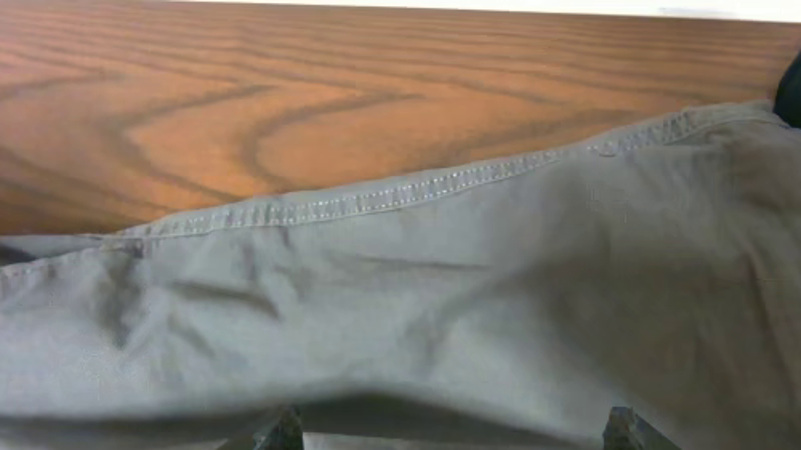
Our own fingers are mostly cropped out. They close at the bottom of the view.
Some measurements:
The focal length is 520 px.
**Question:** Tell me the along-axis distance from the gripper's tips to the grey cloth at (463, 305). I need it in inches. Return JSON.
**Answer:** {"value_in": 5.3}

